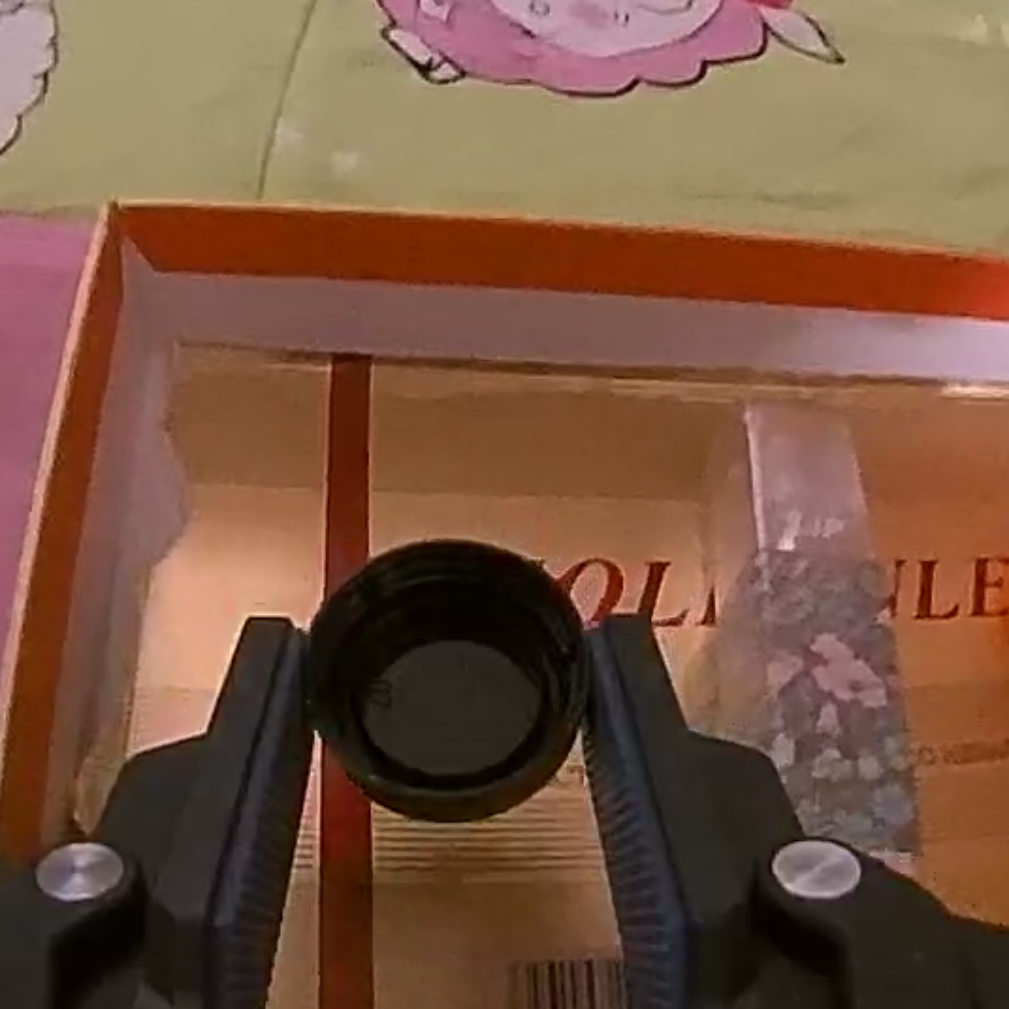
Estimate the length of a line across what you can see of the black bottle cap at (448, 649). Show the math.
Physical size: about 3.1 cm
Edges: (448, 541), (448, 823)
Apparent size = 823 - 541 = 282 px
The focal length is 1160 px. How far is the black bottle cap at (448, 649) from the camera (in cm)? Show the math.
Distance = focal length * physical size / apparent size = 1160 * 3.1 / 282 = 12.8 cm
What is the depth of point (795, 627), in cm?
14.0
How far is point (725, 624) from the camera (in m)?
0.158
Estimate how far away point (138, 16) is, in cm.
24.9
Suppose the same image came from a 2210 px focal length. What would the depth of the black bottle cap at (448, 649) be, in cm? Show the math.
Distance = focal length * physical size / apparent size = 2210 * 3.1 / 282 = 24.3 cm
